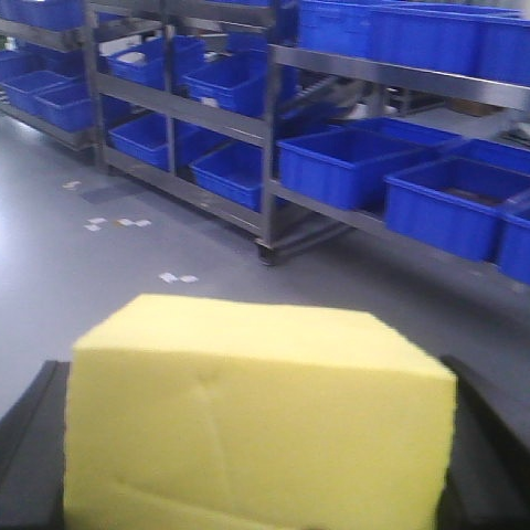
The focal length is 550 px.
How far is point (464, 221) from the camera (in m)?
1.50
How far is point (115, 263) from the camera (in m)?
2.21
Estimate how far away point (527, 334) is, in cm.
182.1
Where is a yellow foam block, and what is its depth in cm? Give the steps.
Position in the image: (255, 420)
Opposite edges: (65, 412), (454, 412)
Span in pixels = 454 − 65 = 389 px
Actual span ≈ 5.9 cm
Distance from the camera = focal length × actual span ÷ span in pixels = 550 × 5.9 ÷ 389 = 8.3 cm
